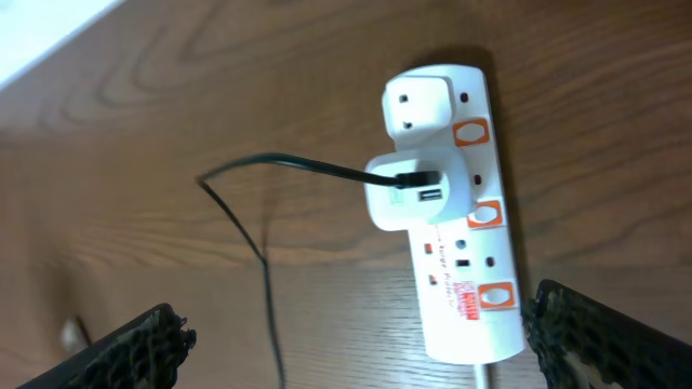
[INFO] the socket seen at (x=463, y=255) lateral displacement from the fingertips: Right 8 centimeters.
[INFO] the socket seen at (x=463, y=255) approach depth from the gripper tips: 13 centimeters.
